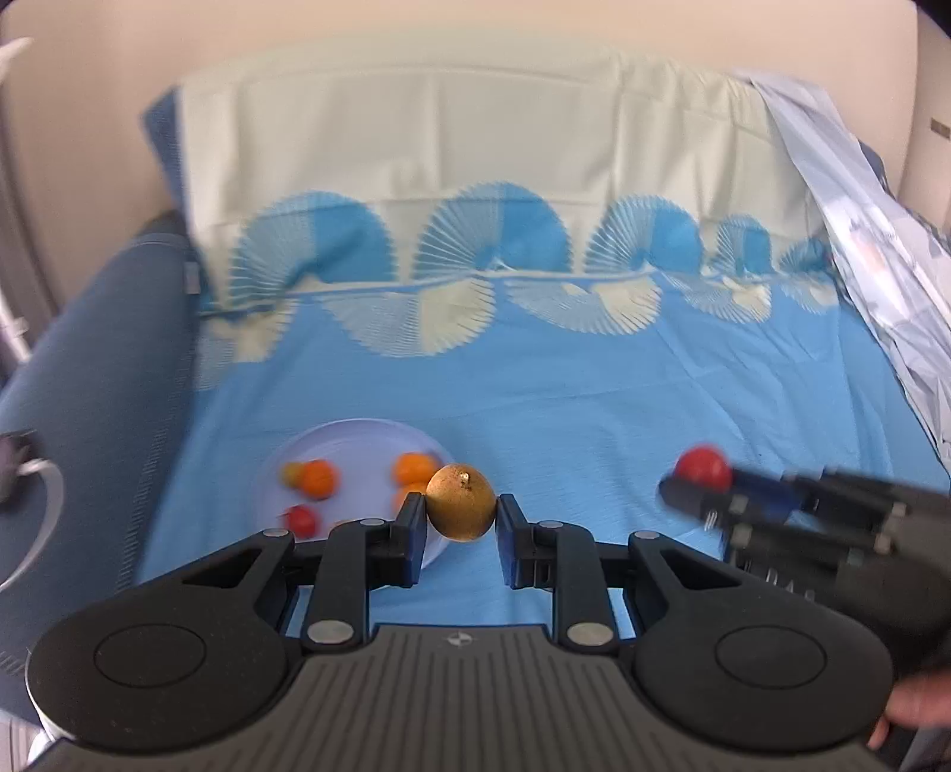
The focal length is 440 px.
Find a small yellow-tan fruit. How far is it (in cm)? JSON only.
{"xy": [460, 497], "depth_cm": 13.4}
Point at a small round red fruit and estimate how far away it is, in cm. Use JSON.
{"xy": [302, 521], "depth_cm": 35.6}
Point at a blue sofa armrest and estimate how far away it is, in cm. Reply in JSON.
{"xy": [104, 389], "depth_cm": 32.4}
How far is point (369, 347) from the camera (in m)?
0.55
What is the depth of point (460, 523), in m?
0.13
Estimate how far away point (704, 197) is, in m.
0.68
